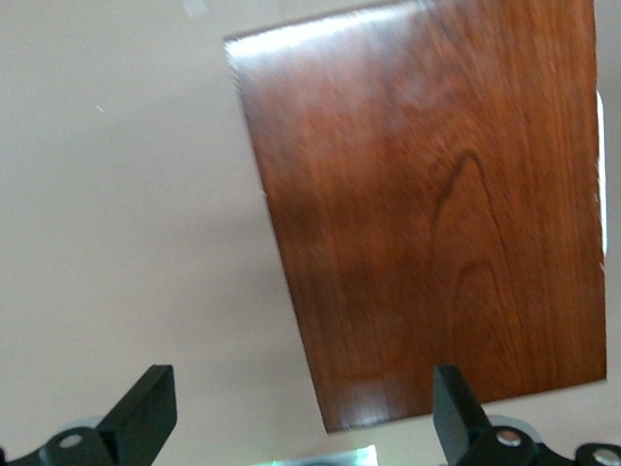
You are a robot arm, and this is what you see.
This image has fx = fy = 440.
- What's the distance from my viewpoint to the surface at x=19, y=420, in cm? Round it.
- 65 cm.
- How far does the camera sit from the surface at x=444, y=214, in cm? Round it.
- 34 cm.
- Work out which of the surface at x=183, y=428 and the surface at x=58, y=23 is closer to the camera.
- The surface at x=58, y=23.
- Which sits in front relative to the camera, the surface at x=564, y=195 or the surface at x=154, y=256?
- The surface at x=564, y=195.
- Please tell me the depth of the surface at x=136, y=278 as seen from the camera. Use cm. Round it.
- 58 cm.
